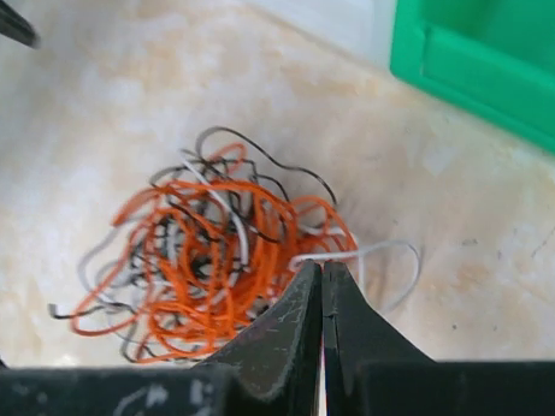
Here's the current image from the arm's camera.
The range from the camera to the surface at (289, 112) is 0.275 m.
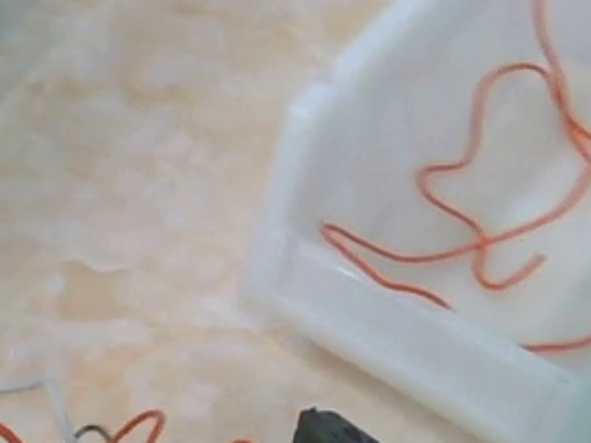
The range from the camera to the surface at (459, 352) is 0.274 m.
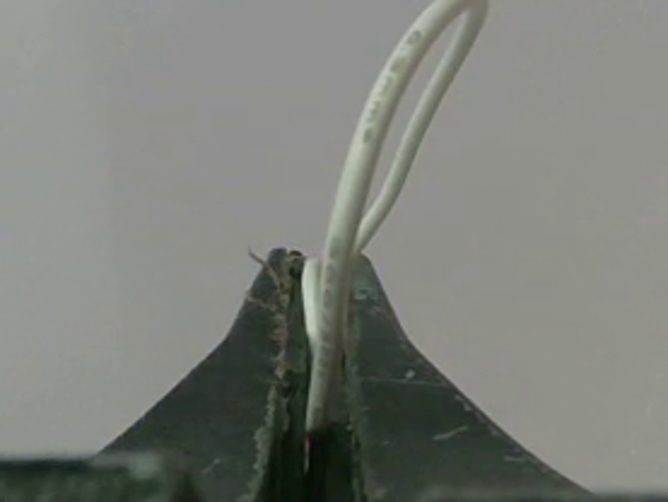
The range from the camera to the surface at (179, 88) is 0.540 m.
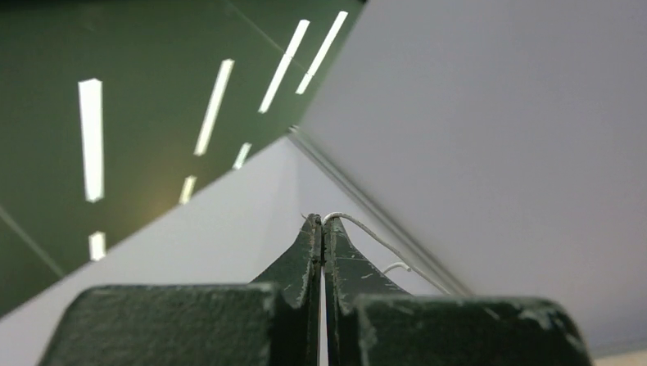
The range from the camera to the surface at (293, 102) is 1.544 m.
